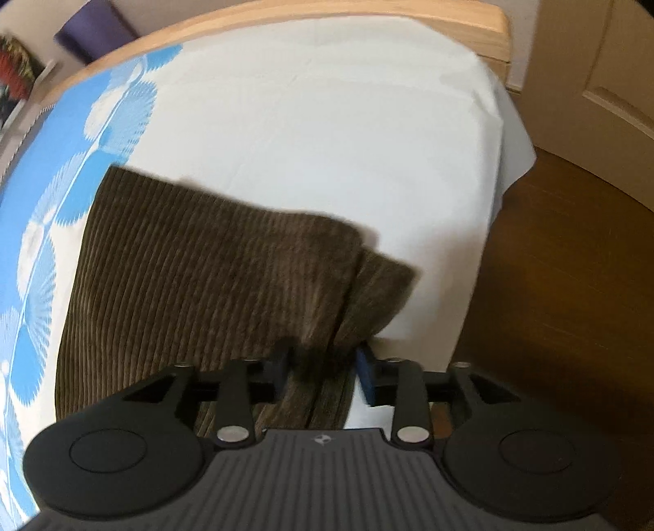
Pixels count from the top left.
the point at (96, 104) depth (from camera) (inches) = 16.8
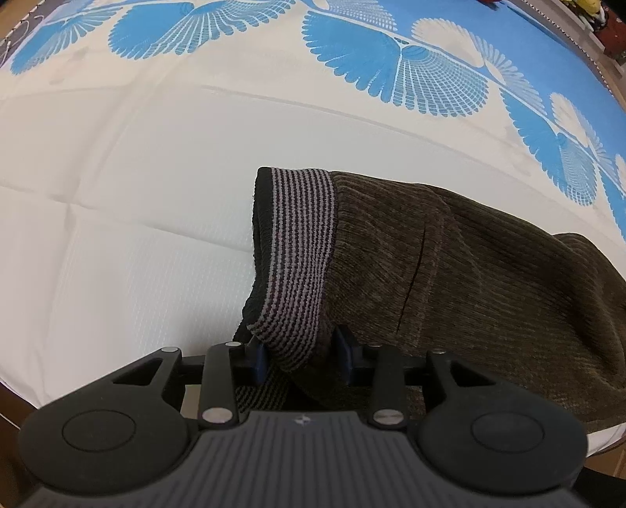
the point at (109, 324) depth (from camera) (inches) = 7.7
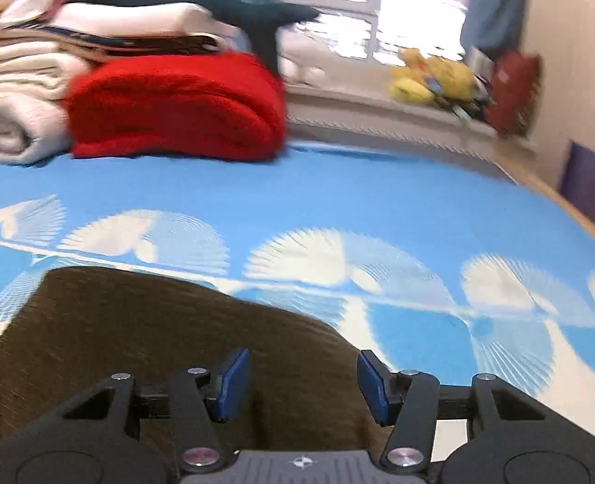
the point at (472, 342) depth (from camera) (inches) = 14.1
